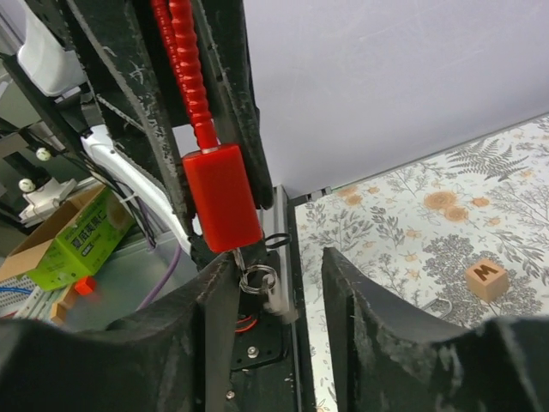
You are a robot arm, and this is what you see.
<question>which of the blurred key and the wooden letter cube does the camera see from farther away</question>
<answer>blurred key</answer>
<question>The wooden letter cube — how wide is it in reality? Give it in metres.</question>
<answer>0.041</answer>
